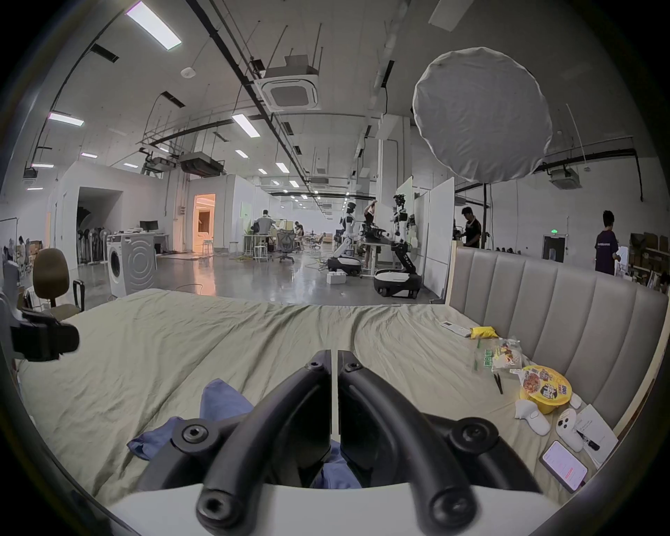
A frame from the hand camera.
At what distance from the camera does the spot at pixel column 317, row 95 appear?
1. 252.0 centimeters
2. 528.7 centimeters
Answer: 1. 252.0 centimeters
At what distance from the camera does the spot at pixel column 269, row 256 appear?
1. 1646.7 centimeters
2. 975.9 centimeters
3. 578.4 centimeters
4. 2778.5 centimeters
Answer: 3. 578.4 centimeters
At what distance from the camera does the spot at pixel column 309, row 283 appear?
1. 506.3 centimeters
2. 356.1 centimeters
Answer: 2. 356.1 centimeters
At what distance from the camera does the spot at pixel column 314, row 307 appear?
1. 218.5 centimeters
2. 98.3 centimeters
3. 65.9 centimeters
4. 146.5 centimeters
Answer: 2. 98.3 centimeters
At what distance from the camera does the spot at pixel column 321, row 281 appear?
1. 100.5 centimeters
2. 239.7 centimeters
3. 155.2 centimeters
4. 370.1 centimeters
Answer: 4. 370.1 centimeters
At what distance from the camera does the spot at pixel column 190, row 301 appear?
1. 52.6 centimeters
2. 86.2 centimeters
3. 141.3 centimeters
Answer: 2. 86.2 centimeters
